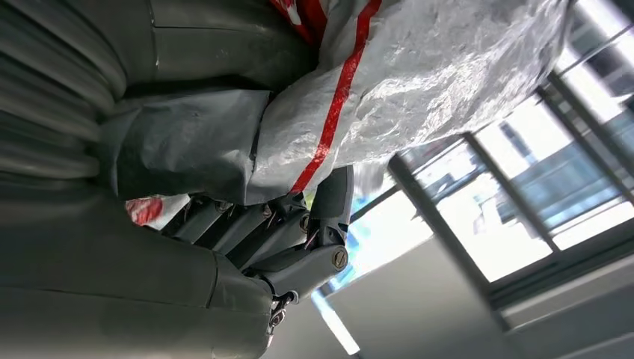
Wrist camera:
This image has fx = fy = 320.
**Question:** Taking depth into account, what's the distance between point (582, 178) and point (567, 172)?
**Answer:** approximately 0.09 m

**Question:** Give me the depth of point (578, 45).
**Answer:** approximately 2.00 m

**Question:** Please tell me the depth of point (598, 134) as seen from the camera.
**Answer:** approximately 2.02 m

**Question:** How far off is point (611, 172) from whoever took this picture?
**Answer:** approximately 2.01 m

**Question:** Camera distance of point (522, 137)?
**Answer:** approximately 2.22 m

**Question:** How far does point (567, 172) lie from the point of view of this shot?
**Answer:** approximately 2.12 m

